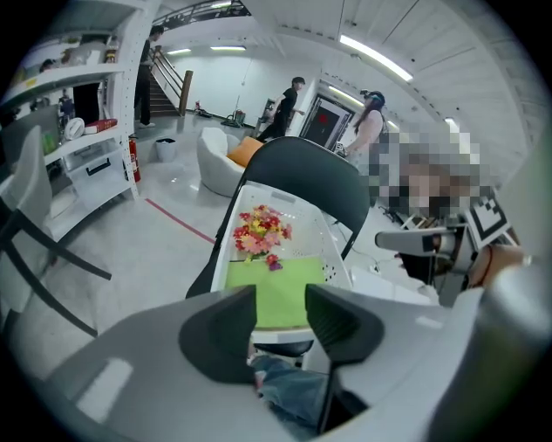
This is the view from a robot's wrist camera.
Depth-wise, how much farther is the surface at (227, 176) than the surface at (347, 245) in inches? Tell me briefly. Close to 25.2 in.
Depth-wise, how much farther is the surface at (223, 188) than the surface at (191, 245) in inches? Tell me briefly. Close to 14.7 in.
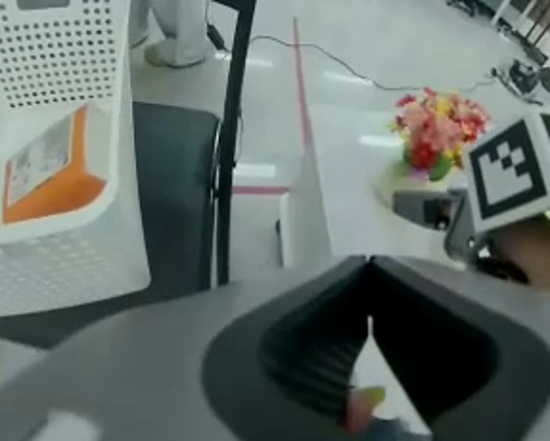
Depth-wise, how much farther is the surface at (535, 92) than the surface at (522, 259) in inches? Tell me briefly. Close to 60.9 in.
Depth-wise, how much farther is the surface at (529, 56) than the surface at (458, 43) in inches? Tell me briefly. Close to 14.7 in.
